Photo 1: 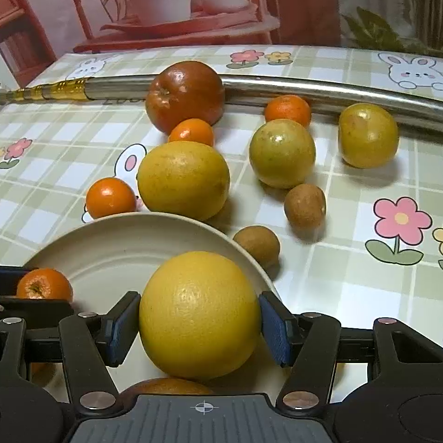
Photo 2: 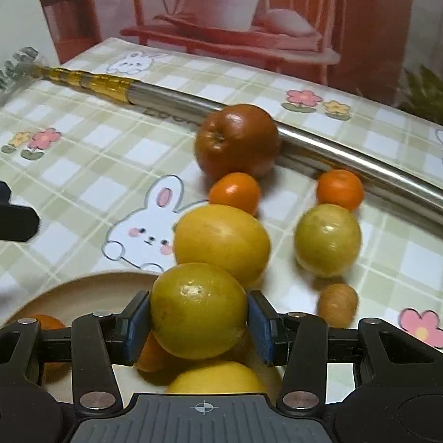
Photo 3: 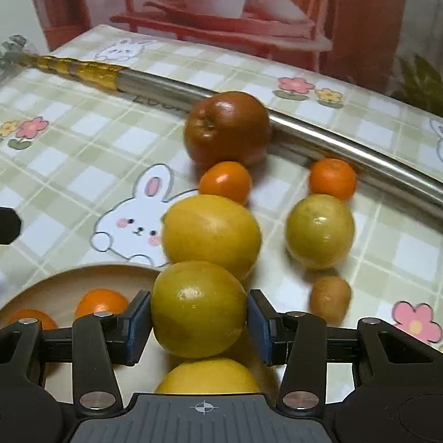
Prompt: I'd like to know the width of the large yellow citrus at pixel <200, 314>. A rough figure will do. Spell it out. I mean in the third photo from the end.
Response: Five centimetres.

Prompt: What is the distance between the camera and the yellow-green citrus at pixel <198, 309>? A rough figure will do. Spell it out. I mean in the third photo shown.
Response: Thirteen centimetres.

